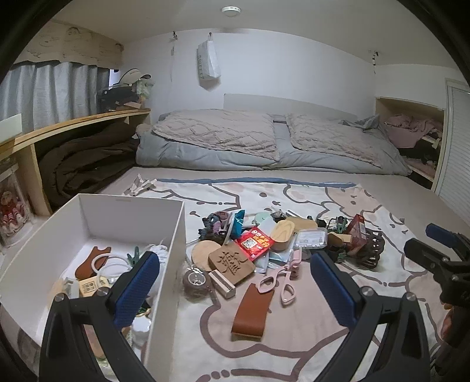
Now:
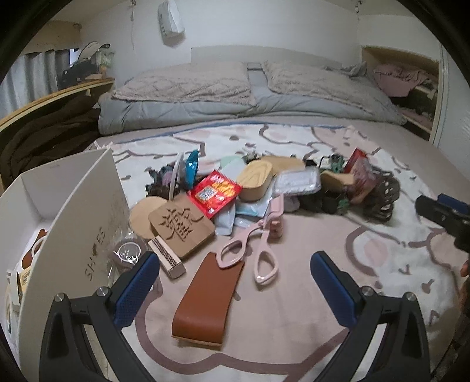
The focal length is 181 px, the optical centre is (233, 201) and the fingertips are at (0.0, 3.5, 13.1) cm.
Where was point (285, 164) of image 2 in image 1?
[304, 224]
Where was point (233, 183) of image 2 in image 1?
[268, 238]
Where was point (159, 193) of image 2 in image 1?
[213, 238]
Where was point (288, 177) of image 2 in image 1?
[305, 235]
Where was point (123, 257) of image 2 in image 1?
[193, 282]
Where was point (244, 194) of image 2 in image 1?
[274, 245]
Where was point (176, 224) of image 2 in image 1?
[228, 262]
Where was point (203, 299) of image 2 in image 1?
[251, 311]
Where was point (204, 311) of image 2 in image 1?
[252, 317]
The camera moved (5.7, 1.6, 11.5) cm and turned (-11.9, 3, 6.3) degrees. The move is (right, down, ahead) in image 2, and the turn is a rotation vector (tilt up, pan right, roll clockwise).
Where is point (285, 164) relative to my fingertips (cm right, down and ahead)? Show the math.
Same point in image 1: (304, 224)
Lens distortion: too large to triangulate
Estimated depth ≈ 30.9 cm
Right of the camera ≈ 9.4 cm
Down from the camera ≈ -6.6 cm
From the fingertips = (right, down, depth) − fingertips = (9.4, -6.6, 30.9) − (0.0, 3.5, 13.1) = (9.4, -10.1, 17.8) cm
Would the fingertips close on that exact spot? no
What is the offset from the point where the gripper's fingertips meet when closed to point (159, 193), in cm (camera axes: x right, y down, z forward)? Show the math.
Same point in image 1: (213, 238)
Lens distortion: too large to triangulate
Estimated depth ≈ 25.9 cm
Right of the camera ≈ -11.3 cm
Down from the camera ≈ -1.3 cm
From the fingertips = (right, down, depth) − fingertips = (-11.3, -1.3, 25.9) − (0.0, 3.5, 13.1) = (-11.3, -4.8, 12.8) cm
Would the fingertips close on that exact spot? no
